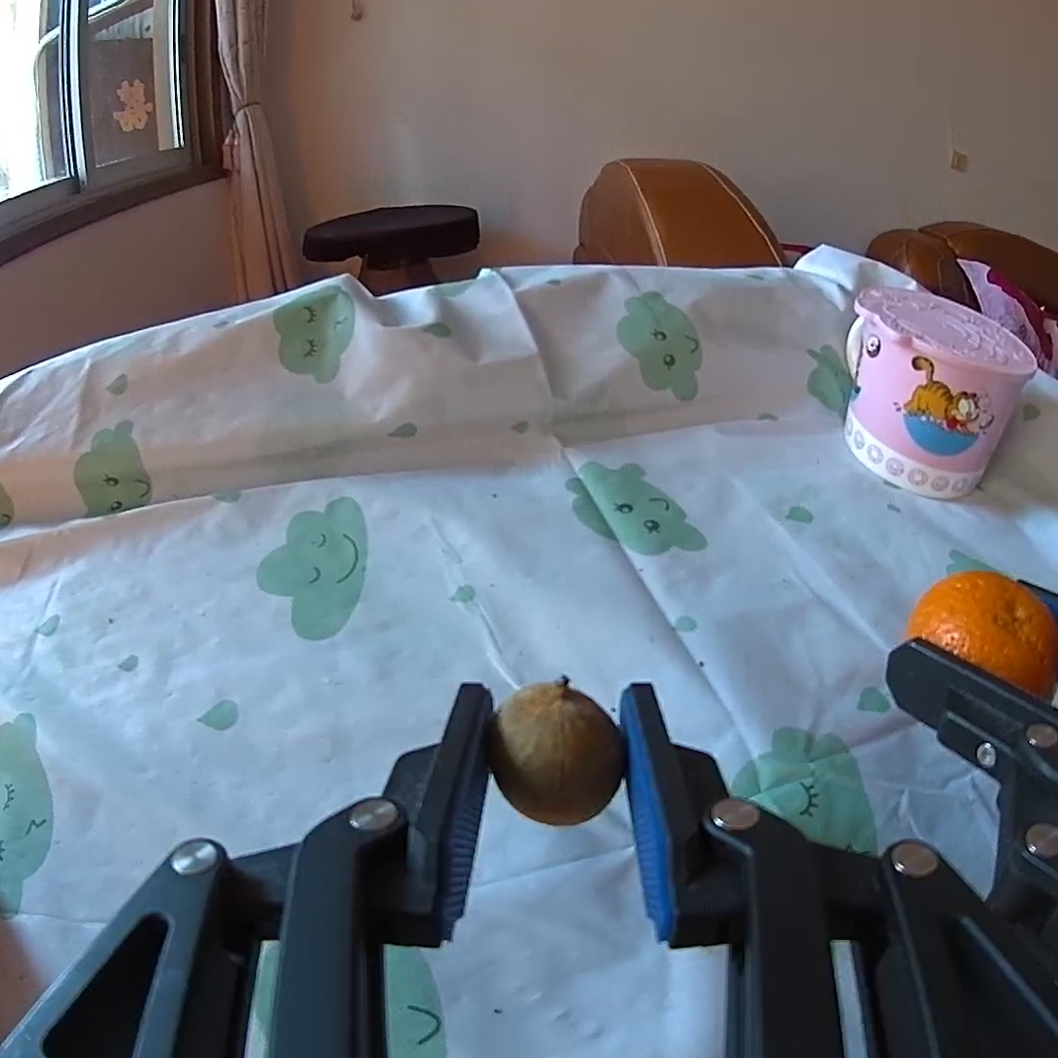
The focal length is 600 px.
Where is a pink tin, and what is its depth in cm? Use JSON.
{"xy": [939, 374], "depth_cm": 22.1}
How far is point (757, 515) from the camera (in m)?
0.242
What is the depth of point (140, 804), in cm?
13.0
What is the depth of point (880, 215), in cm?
196.0
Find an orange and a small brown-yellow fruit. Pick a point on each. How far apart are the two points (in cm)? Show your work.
Orange: at (982, 616), depth ≈ 11.3 cm
Small brown-yellow fruit: at (553, 748), depth ≈ 10.2 cm
Gap across the image ≈ 10.1 cm
Depth gap = 11.3 - 10.2 = 1.1 cm
Total distance = √(gap across the image² + depth gap²) = √(10.1² + 1.1²) = 10.2 cm
